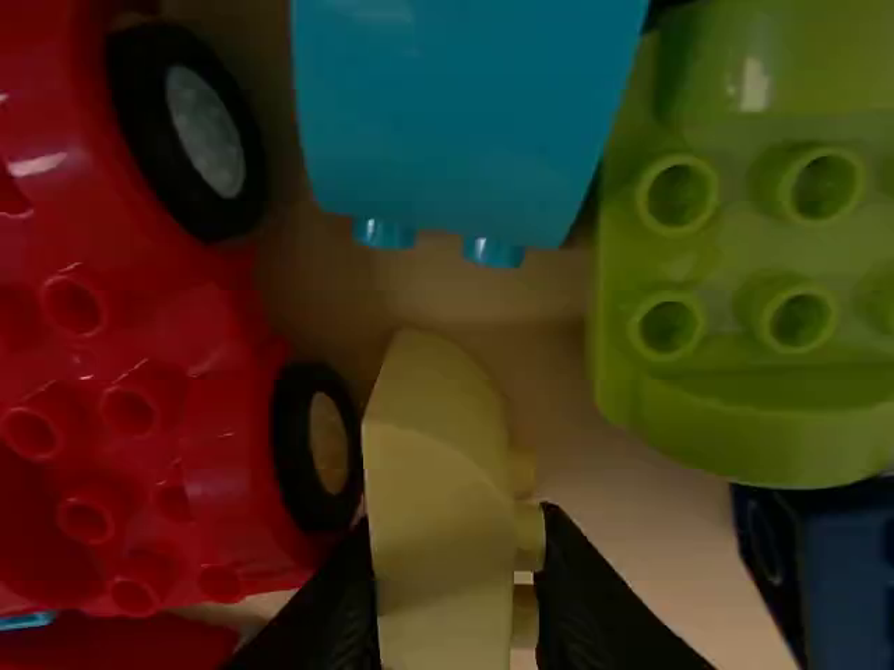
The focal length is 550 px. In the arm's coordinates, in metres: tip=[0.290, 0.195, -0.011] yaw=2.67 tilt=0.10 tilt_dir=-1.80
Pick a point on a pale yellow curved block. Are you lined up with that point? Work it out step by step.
Pale yellow curved block: pixel (440, 546)
Spot straight below the gripper: (461, 538)
Gap right in the picture ≈ -0.003 m
Gap up in the picture ≈ 0.013 m
Picture right, in the arm's axes = (cos(yaw), sin(yaw)) = (cos(2.67), sin(2.67)) = (-0.891, 0.454)
Picture up, in the arm's axes = (-sin(yaw), cos(yaw)) = (-0.454, -0.891)
Move = gap right * picture right + gap up * picture up = -0.003 * (-0.891, 0.454) + 0.013 * (-0.454, -0.891) = (-0.003, -0.013) m
New position = tip + move = (0.290, 0.195) + (-0.003, -0.013) = (0.287, 0.182) m
Length of the move = sqrt((-0.003)^2 + (-0.013)^2) = 0.013 m
Lined up (within 0.02 m)? 0.013 < 0.02, so yes
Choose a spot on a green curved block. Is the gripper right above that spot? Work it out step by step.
Green curved block: pixel (671, 397)
Spot straight below the gripper: (461, 538)
Gap right in the picture ≈ 0.027 m
Gap up in the picture ≈ 0.033 m
Picture right, in the arm's axes = (cos(yaw), sin(yaw)) = (cos(2.67), sin(2.67)) = (-0.891, 0.454)
Picture up, in the arm's axes = (-sin(yaw), cos(yaw)) = (-0.454, -0.891)
Move = gap right * picture right + gap up * picture up = 0.027 * (-0.891, 0.454) + 0.033 * (-0.454, -0.891) = (-0.039, -0.017) m
New position = tip + move = (0.290, 0.195) + (-0.039, -0.017) = (0.251, 0.178) m
Length of the move = sqrt((-0.039)^2 + (-0.017)^2) = 0.043 m
Lined up (within 0.02 m)? 0.043 >= 0.02, so no
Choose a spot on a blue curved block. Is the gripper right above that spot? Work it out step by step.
Blue curved block: pixel (461, 112)
Spot straight below the gripper: (461, 538)
Gap right in the picture ≈ 0.000 m
Gap up in the picture ≈ 0.068 m
Picture right, in the arm's axes = (cos(yaw), sin(yaw)) = (cos(2.67), sin(2.67)) = (-0.891, 0.454)
Picture up, in the arm's axes = (-sin(yaw), cos(yaw)) = (-0.454, -0.891)
Move = gap right * picture right + gap up * picture up = 0.000 * (-0.891, 0.454) + 0.068 * (-0.454, -0.891) = (-0.031, -0.061) m
New position = tip + move = (0.290, 0.195) + (-0.031, -0.061) = (0.259, 0.134) m
Length of the move = sqrt((-0.031)^2 + (-0.061)^2) = 0.068 m
Lined up (within 0.02 m)? 0.068 >= 0.02, so no
